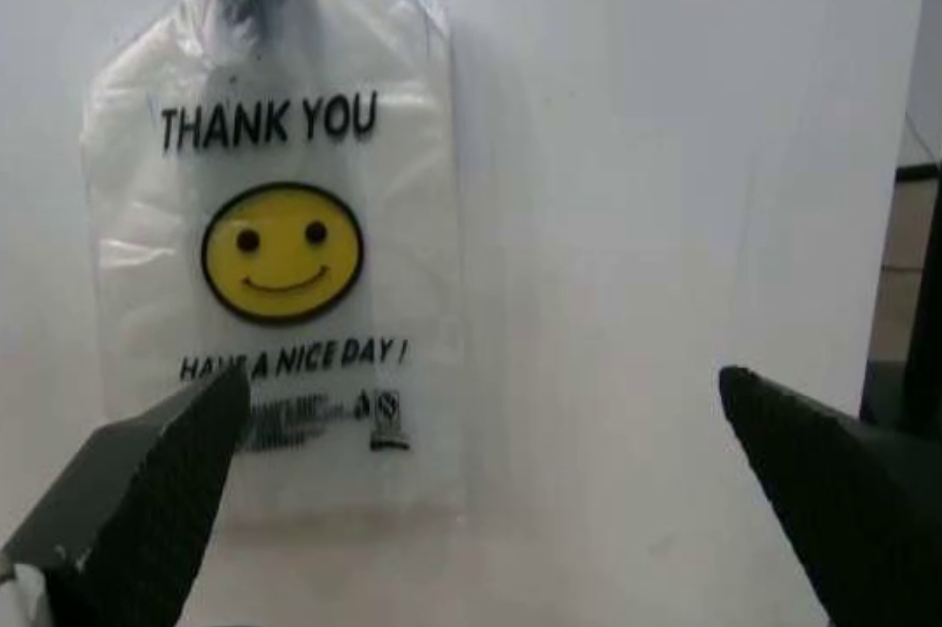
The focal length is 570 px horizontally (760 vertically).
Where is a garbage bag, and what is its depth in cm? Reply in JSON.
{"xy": [281, 263], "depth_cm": 48.2}
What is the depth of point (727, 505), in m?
0.555
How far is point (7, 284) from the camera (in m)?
0.522
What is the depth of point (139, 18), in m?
0.457
